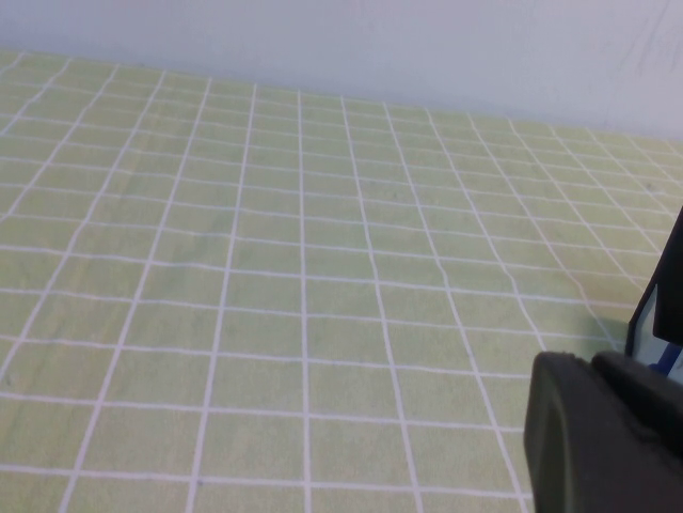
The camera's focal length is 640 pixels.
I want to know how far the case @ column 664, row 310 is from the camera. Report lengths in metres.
0.365 metres
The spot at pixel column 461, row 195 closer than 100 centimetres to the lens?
yes
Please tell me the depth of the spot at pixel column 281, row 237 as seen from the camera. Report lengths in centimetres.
46.7 centimetres
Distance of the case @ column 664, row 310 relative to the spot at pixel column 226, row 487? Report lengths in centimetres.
25.6 centimetres
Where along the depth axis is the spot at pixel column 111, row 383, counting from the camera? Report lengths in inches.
12.8 inches
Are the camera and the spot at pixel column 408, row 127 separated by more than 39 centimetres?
yes
